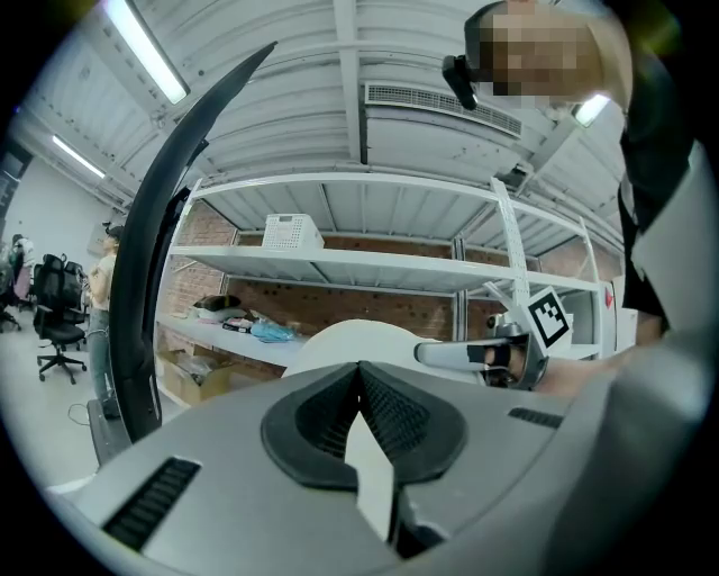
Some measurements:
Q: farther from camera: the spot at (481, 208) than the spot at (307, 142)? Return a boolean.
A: False
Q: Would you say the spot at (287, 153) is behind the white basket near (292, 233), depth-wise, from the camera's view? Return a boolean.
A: True
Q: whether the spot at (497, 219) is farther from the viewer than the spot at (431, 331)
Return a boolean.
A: False
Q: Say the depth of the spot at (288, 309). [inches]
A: About 49.9 inches.
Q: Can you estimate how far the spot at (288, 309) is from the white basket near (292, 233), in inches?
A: About 27.9 inches.
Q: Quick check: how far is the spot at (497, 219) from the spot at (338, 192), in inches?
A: About 40.4 inches.
